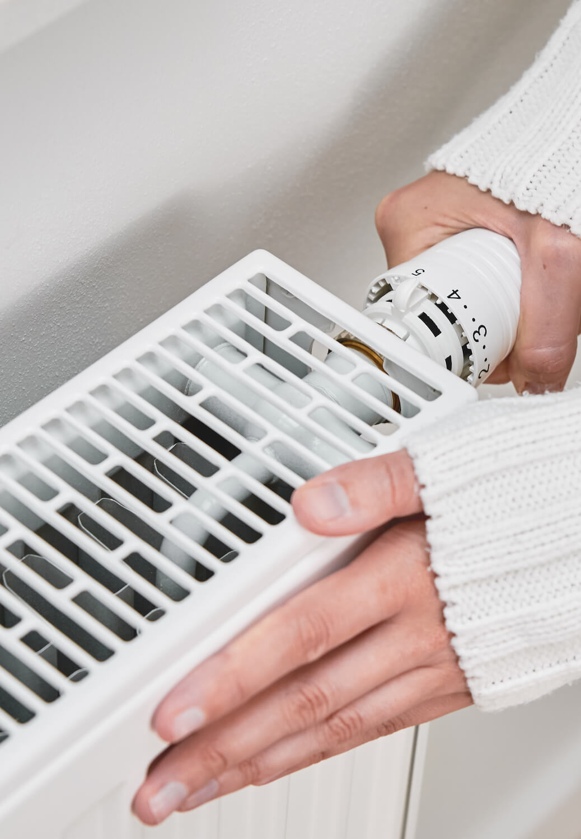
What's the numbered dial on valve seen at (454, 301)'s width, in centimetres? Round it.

It's about 5 cm across.

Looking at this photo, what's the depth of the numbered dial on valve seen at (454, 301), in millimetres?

Somewhere near 533 mm.

